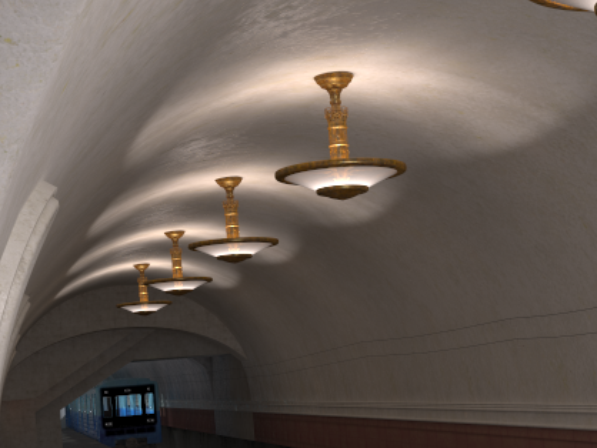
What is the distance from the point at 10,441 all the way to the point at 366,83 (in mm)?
21076

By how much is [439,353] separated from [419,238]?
2298 mm

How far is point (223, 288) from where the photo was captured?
2510 cm

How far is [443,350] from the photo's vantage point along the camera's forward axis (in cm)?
1583

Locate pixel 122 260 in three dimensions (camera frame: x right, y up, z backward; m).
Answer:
(-3.01, -0.65, -22.42)

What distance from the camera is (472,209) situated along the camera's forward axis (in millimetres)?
12584

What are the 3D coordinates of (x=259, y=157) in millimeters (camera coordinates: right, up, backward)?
(-391, 677, -13313)

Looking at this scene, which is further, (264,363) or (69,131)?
(264,363)

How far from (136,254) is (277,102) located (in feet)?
38.4

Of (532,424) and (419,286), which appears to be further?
(419,286)

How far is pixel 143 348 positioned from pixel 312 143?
1907 cm

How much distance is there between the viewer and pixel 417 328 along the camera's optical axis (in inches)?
656

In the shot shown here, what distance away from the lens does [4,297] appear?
4934mm

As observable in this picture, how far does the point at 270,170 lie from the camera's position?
46.2 feet

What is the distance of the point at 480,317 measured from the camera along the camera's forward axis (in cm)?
1437

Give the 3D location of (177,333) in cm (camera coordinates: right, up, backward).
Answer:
(-288, -265, -3105)

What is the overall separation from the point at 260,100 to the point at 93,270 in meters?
12.5

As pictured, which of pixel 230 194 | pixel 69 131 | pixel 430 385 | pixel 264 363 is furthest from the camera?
pixel 264 363

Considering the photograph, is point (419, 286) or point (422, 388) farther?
point (422, 388)

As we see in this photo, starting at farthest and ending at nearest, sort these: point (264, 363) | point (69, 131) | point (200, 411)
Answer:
point (200, 411) > point (264, 363) > point (69, 131)

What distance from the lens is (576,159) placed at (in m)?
10.1

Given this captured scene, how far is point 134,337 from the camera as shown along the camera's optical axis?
3001 cm

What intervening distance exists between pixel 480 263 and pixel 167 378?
31433 millimetres
